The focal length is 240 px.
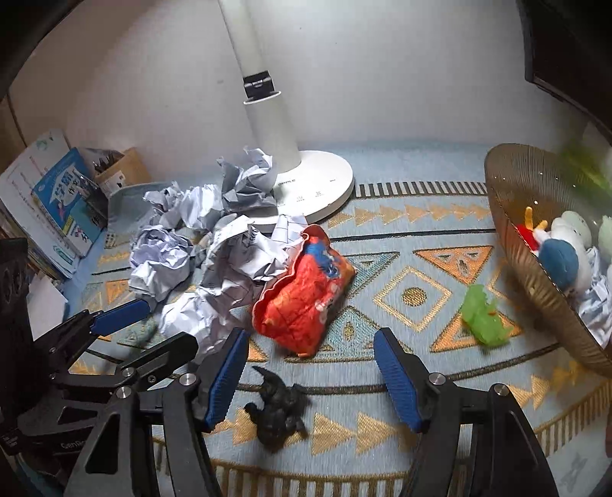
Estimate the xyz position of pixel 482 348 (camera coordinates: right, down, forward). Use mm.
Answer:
(122, 54, 126)

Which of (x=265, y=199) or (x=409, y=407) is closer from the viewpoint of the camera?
(x=409, y=407)

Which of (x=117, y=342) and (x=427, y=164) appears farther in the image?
(x=427, y=164)

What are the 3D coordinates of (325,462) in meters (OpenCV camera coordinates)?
(0.010, 0.115, 0.107)

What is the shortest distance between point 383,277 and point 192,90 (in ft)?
1.180

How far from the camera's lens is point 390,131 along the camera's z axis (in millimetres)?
286

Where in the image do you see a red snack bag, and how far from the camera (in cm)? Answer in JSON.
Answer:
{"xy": [301, 290], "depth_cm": 14.4}

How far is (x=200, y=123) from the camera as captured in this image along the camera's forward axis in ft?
0.928

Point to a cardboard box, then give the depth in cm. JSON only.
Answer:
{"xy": [122, 168], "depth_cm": 27.2}

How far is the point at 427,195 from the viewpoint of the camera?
0.228 meters

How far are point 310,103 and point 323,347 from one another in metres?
0.302

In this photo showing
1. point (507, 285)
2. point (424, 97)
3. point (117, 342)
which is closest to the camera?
point (507, 285)

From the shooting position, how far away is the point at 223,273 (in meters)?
0.138

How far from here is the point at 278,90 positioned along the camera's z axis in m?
0.250

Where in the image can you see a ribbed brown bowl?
(508, 213)

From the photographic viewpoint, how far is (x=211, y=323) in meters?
0.140

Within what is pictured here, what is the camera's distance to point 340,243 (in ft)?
0.684

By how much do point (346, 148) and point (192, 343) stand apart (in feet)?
1.034

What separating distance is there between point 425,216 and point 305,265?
141 mm

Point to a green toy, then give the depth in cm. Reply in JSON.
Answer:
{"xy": [482, 315], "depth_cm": 12.6}

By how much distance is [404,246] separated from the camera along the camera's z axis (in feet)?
0.632
